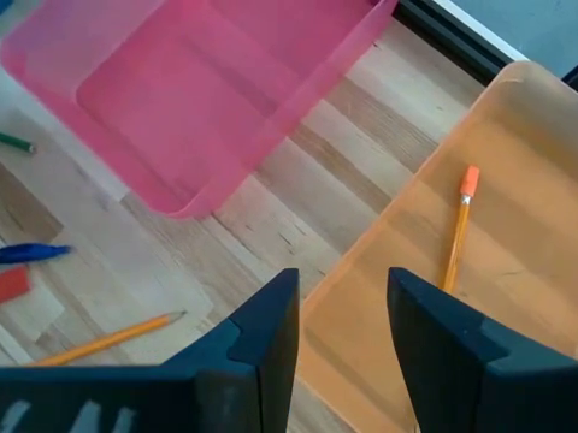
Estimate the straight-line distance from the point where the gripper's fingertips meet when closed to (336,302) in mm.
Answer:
199

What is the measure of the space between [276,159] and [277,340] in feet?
0.86

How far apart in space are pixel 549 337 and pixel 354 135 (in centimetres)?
21.6

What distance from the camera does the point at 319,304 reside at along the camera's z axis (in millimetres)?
302

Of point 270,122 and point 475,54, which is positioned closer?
point 270,122

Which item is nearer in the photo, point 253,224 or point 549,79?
point 549,79

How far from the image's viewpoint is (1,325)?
321 mm

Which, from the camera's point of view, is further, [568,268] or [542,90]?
[568,268]

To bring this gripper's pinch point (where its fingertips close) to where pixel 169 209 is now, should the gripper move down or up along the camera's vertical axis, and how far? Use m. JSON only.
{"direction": "up", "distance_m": 0.023}

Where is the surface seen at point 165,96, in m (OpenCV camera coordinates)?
(-0.106, -0.103, 0.342)

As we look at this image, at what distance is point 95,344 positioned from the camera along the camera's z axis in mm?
310

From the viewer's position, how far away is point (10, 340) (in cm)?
31.8

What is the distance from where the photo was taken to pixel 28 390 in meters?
0.04

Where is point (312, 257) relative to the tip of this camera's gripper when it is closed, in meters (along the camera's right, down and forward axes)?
(0.002, 0.014, 0.200)

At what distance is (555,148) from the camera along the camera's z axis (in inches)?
11.56

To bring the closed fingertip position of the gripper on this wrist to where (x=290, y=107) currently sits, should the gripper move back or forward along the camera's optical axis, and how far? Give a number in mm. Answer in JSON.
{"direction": "forward", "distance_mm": 175}

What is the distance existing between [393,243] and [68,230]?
265 millimetres

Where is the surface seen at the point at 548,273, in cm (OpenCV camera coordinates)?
(20.0, 4.4, 28.8)

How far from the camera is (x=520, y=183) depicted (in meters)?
0.30

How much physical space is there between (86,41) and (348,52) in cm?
21.7

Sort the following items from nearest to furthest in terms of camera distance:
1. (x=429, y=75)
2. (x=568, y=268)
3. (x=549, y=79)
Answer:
(x=549, y=79) < (x=568, y=268) < (x=429, y=75)

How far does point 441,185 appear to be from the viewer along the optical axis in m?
0.31

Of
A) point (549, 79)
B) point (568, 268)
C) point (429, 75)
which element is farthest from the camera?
point (429, 75)

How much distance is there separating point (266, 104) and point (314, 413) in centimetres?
24.9

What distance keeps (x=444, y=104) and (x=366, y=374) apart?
226mm

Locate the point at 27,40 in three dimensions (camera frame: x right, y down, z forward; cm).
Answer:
(-19.1, -12.9, 29.6)

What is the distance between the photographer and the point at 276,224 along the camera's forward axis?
1.034 ft
